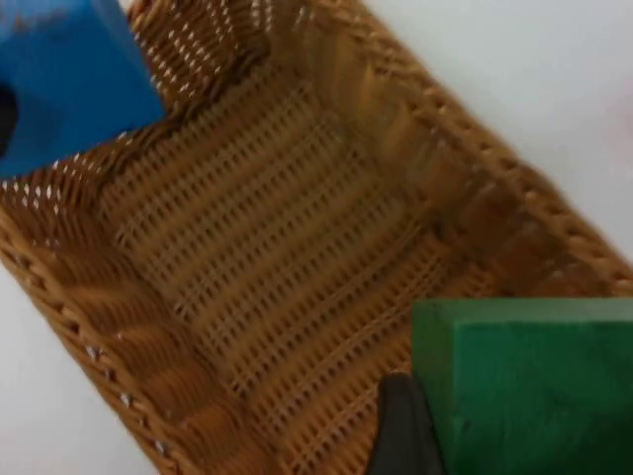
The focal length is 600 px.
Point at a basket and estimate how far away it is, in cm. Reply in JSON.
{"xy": [257, 237], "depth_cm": 31.1}
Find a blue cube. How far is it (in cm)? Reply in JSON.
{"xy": [68, 80], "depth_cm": 14.8}
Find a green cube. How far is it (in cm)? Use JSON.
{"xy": [528, 382], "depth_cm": 8.6}
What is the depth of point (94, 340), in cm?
25.3
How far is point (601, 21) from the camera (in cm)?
33.1
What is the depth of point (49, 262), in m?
0.267
